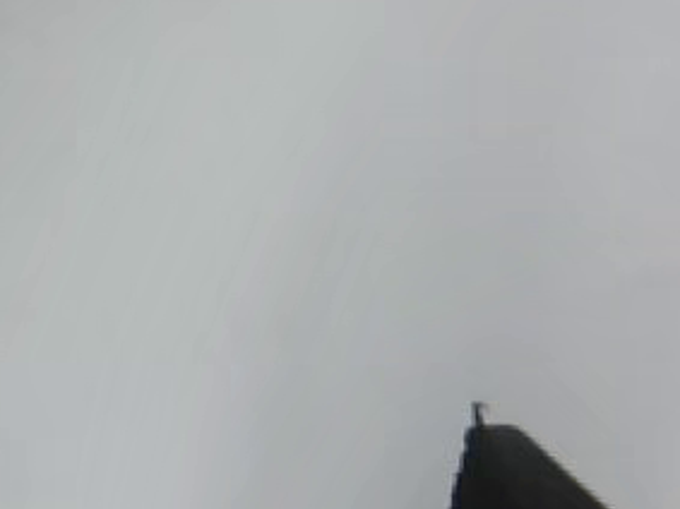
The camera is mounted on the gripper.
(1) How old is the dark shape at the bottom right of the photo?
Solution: The photo can't show how old the dark shape is, so I can't tell.
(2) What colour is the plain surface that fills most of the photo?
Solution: The plain surface is pale grey.
(3) From this vantage point, how far off is the spot at pixel x=424, y=106? Tell me briefly.
Solution: Somewhere near 43.6 cm.
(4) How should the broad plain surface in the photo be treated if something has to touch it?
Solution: Touch it lightly and avoid dragging anything hard or sharp across it, so it doesn't get scratched.
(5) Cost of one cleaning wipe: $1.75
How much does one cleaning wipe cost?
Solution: One cleaning wipe costs $1.75.
